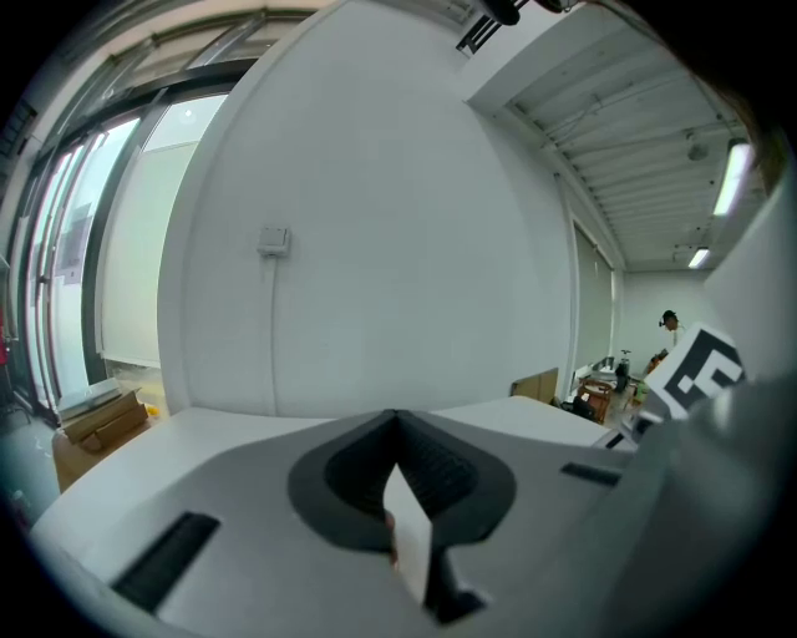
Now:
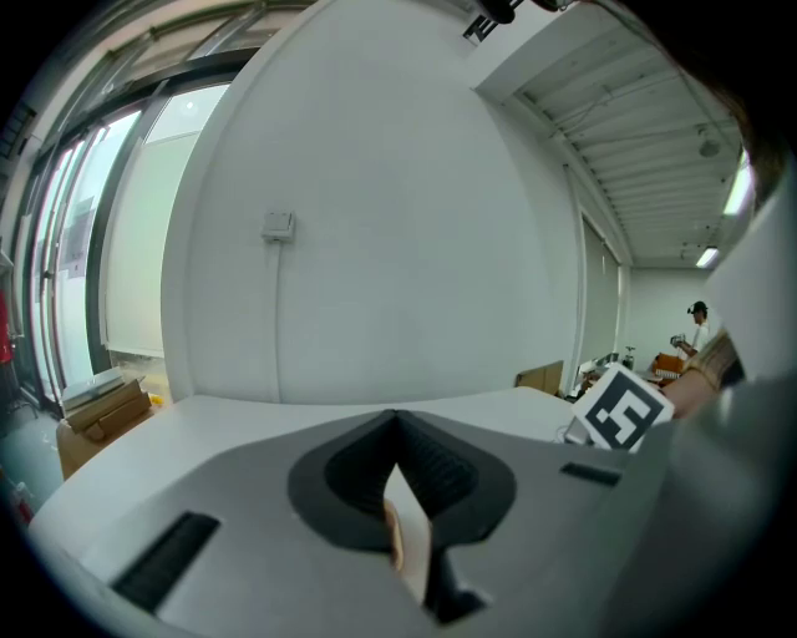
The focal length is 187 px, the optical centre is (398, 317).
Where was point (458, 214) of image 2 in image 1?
[451, 227]
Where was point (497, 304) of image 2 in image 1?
[490, 314]
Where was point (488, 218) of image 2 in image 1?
[480, 230]
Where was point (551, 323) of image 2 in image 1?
[544, 331]
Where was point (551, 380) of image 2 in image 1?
[546, 388]
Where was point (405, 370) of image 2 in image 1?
[400, 382]
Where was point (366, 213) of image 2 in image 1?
[360, 227]
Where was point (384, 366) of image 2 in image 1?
[378, 378]
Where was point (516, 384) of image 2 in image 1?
[511, 393]
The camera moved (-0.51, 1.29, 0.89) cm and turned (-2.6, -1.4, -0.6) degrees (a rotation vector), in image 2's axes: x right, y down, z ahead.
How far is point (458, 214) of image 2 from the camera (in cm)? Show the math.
In image 1: (451, 227)
Lens distortion: too large to triangulate
Depth by eye ≈ 67.9 cm
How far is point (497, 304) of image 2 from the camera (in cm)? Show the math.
In image 1: (490, 314)
Lens distortion: small
With the camera's turn undone = (490, 314) rotated by (2.6, 1.4, 0.6) degrees = (496, 306)
Parallax in y = 306 - 304 = 2 px, too small to triangulate
Depth by eye ≈ 78.0 cm
